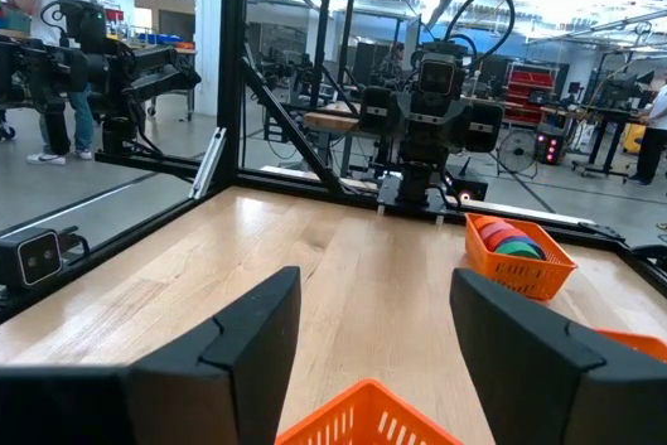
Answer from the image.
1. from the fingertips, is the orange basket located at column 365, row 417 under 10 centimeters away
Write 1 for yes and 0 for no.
0
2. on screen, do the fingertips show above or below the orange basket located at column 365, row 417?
above
